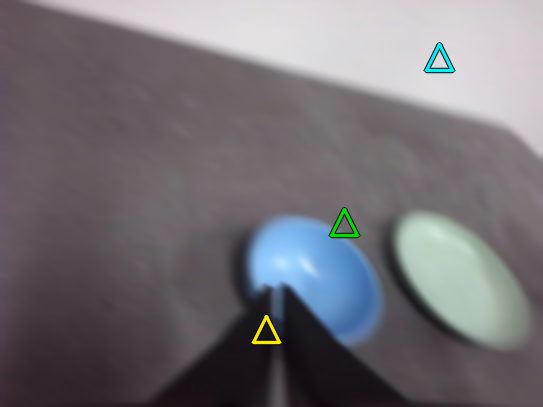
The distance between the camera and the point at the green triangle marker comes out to 0.525m.
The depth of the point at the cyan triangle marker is 0.854m.
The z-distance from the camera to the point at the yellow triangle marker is 0.094m.
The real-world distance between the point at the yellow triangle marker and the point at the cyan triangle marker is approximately 0.912m.
